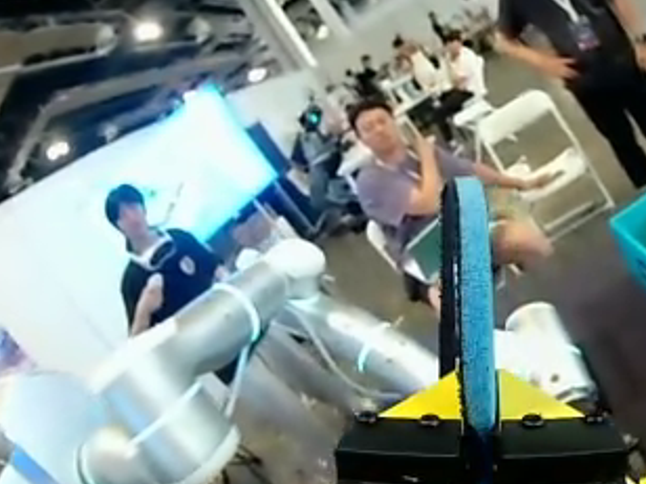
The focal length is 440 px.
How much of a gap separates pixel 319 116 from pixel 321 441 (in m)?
3.44

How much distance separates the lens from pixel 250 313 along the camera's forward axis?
0.66m

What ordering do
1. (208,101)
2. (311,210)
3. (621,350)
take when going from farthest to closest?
(311,210) → (208,101) → (621,350)

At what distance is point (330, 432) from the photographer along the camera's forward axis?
204.2cm

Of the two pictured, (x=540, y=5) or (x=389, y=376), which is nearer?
(x=389, y=376)

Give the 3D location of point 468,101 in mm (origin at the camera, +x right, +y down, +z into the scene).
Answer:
(1460, -1467, 4230)

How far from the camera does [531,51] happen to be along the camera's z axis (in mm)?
1648

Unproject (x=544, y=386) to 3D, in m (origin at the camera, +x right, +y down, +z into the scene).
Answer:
(0.304, 0.218, 0.556)

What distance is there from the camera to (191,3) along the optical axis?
5353 millimetres

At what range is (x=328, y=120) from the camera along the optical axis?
456.8 cm

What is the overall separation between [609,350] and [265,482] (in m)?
2.35

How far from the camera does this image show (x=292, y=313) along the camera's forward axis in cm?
81.0

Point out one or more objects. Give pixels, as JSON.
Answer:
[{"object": "insole", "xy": [472, 290]}]

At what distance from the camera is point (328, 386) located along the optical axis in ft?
6.36

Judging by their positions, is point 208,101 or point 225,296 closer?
point 225,296

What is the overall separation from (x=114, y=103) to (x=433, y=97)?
4398 millimetres

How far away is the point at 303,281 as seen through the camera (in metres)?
0.80

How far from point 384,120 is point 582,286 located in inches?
47.67
